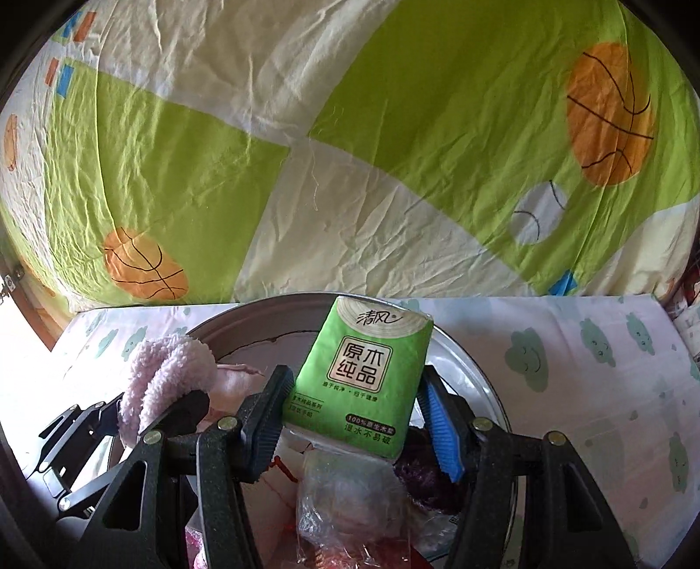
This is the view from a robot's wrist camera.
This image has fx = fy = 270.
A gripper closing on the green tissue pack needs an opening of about 4.6 centimeters.
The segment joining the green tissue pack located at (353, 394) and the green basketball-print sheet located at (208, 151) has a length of 21.1 centimeters.
